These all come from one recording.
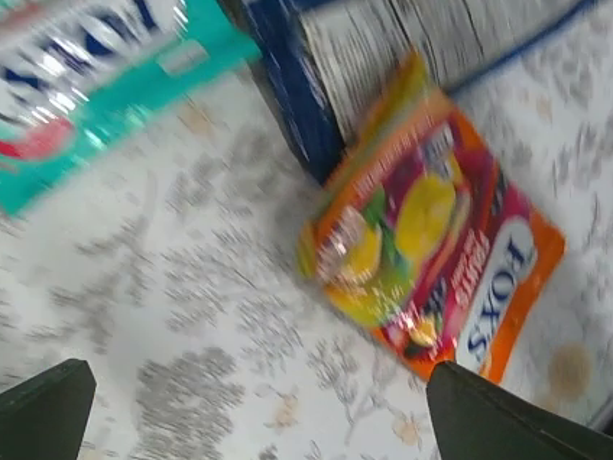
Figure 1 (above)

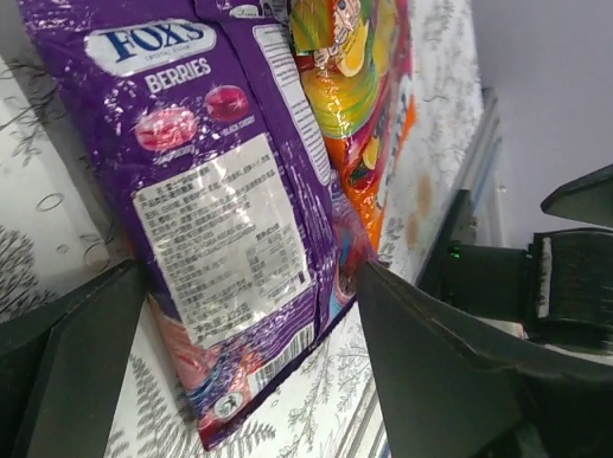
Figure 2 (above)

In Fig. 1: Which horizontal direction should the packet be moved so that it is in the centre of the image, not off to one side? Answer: left
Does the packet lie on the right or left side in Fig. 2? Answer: left
